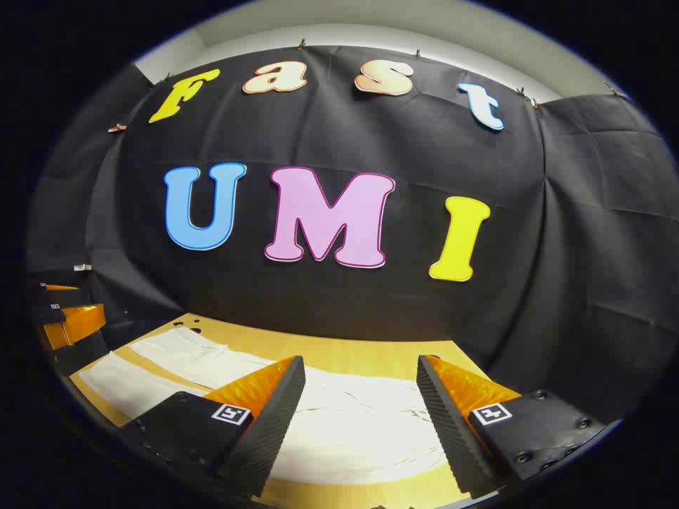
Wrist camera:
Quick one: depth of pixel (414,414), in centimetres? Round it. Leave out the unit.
36

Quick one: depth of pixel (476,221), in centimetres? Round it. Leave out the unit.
61

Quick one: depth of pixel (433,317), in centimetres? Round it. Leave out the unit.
71

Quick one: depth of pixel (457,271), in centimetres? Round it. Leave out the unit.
66

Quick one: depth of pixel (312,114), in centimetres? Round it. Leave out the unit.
53

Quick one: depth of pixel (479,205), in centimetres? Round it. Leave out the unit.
59

